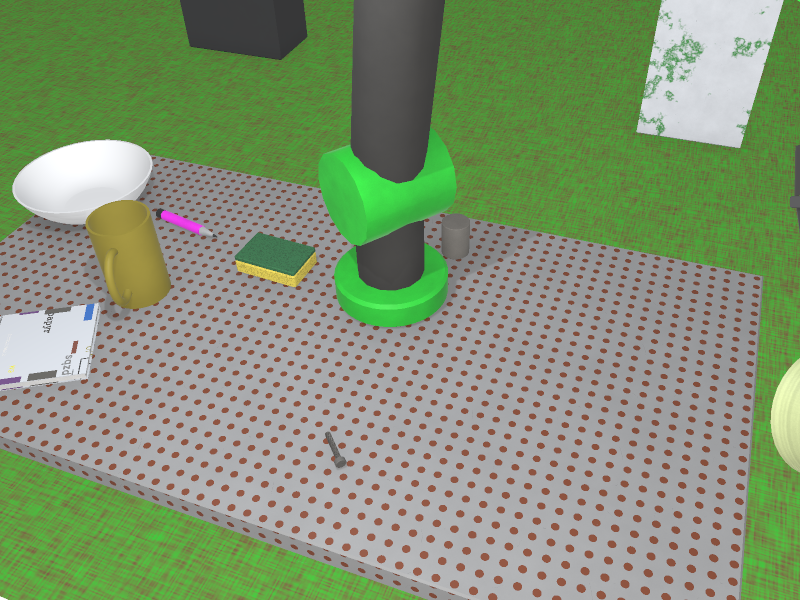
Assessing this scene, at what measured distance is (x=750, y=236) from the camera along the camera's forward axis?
2077mm

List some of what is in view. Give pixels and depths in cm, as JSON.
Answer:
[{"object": "bolt", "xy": [338, 457], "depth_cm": 75.7}, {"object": "marker", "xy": [183, 222], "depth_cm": 105.8}]

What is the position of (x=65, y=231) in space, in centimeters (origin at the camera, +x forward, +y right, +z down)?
(107.1, -46.1, -9.4)

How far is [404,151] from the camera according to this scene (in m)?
0.772

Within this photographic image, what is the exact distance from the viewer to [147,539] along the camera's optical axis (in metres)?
1.449

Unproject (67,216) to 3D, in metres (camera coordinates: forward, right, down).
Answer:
(1.021, -0.436, -0.110)

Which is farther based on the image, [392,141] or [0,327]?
[0,327]

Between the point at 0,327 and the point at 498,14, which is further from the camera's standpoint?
the point at 498,14

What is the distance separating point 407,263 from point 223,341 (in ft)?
0.758

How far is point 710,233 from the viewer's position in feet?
6.863

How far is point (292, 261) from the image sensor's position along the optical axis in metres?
0.966

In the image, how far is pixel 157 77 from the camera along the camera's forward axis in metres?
2.910

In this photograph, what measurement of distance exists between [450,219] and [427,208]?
0.489ft

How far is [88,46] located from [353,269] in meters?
2.701

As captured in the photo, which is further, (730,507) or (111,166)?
(111,166)

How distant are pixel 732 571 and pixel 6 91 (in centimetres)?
296.9

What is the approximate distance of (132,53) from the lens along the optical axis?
10.099ft

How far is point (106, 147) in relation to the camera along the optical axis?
3.785 ft
